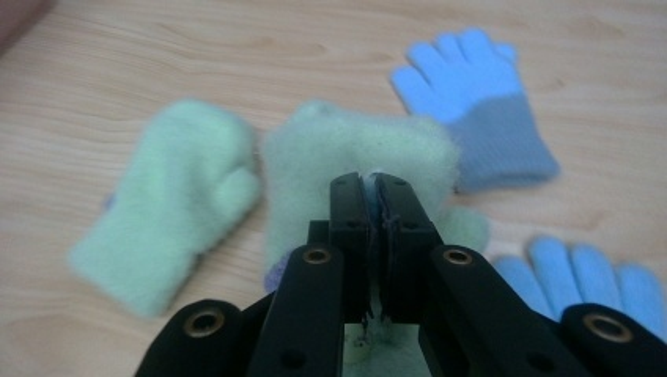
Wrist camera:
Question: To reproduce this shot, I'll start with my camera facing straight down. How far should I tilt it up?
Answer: approximately 29 deg

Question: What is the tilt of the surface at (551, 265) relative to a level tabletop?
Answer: approximately 5 deg

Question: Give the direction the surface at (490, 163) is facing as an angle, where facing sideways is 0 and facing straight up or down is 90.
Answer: approximately 78 deg

